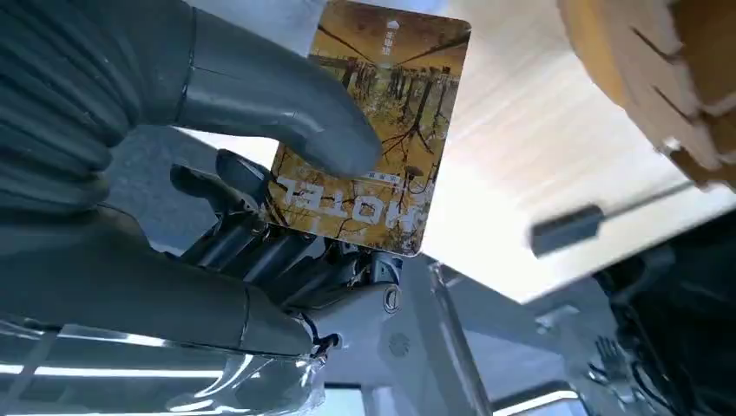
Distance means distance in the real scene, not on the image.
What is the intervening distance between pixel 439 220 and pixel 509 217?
0.08m

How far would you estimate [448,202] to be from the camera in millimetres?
333

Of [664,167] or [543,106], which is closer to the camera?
[543,106]

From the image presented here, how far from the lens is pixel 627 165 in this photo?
0.35 metres

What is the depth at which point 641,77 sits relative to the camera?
156 mm

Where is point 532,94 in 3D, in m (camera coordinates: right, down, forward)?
(0.113, -0.080, 0.257)

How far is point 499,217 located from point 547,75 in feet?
0.52

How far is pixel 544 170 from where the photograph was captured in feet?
1.07

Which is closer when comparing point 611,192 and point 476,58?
point 476,58

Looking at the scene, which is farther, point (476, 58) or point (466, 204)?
point (466, 204)

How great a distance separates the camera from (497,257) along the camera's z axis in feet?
1.44

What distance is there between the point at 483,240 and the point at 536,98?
7.00 inches

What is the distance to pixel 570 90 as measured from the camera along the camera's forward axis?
262 mm

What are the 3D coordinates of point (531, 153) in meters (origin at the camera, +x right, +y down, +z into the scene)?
(0.133, -0.047, 0.306)

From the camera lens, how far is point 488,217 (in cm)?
36.7

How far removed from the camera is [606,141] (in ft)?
1.03

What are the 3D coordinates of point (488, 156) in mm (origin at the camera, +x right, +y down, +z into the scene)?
(95, -43, 297)

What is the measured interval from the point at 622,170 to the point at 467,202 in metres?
0.15

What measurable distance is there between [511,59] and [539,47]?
0.02 m

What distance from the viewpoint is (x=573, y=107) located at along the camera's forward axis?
0.903 ft
